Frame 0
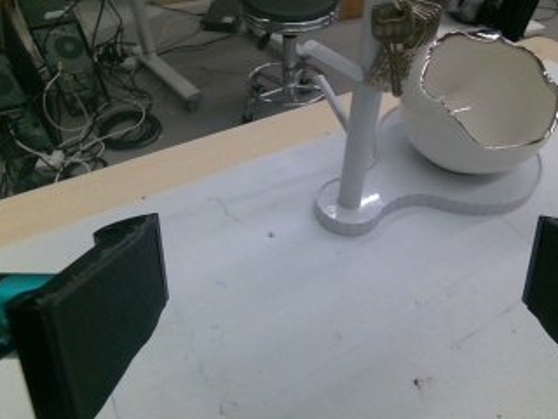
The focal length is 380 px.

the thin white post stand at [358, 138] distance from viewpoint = 27.1 cm.
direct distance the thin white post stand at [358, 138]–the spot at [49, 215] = 27.9 cm.
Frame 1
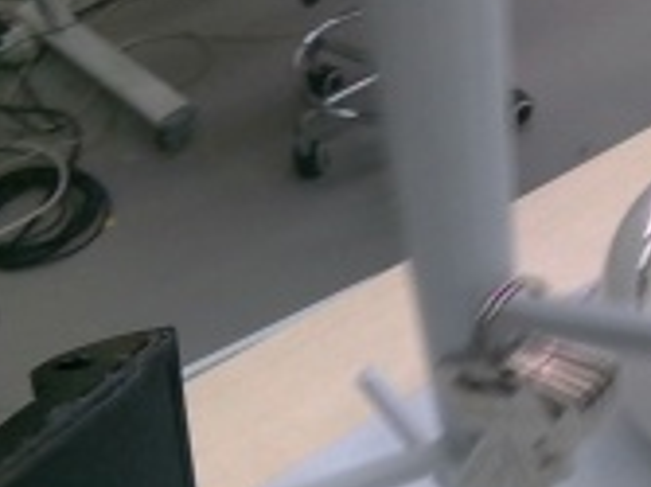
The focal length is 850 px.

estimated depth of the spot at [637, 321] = 11.8 cm.
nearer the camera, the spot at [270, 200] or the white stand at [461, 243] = The white stand at [461, 243].
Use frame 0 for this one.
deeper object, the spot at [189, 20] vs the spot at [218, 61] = The spot at [189, 20].
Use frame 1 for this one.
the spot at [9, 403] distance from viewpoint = 124.8 cm.
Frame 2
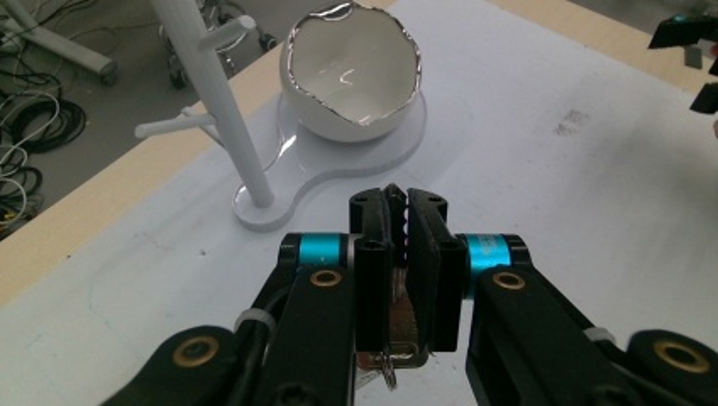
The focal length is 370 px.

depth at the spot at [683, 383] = 5.1 cm.
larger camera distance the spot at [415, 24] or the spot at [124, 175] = The spot at [415, 24].
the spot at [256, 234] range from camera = 35.1 cm.
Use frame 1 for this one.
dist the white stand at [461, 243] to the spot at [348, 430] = 25.5 cm.
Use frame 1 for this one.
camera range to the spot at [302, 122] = 145.2 cm.
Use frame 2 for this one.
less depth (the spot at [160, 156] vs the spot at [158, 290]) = The spot at [158, 290].
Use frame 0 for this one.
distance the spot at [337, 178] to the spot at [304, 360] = 16.5 cm.
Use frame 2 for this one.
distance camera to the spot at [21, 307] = 31.4 cm.
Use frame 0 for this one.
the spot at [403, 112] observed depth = 33.6 cm.
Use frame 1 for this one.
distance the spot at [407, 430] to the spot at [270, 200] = 120.8 cm.
